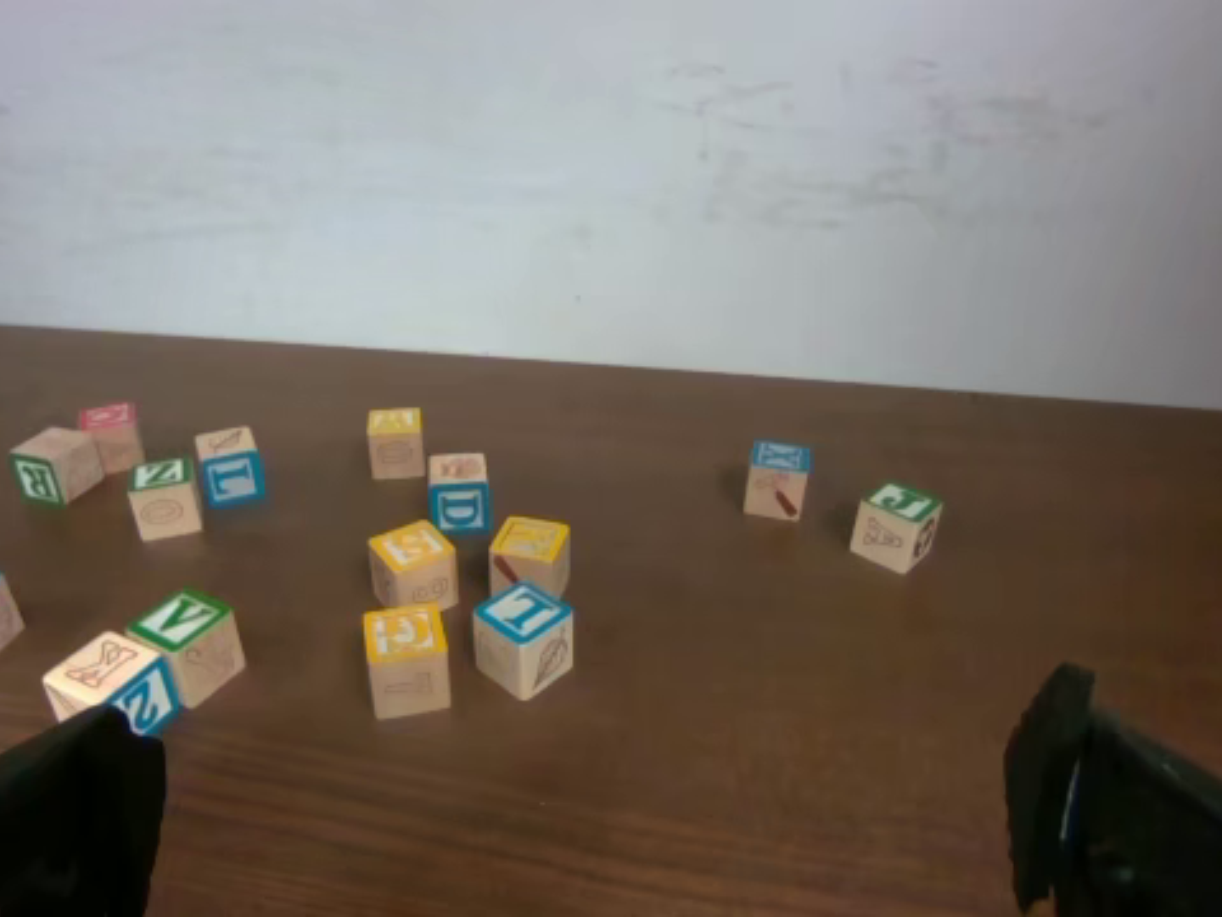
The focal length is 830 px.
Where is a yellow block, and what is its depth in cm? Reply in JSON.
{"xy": [400, 627], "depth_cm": 32.6}
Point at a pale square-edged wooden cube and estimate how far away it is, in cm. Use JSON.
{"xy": [189, 627], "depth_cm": 32.7}
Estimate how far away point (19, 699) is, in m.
0.333
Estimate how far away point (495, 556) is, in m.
0.374
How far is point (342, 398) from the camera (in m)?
0.582
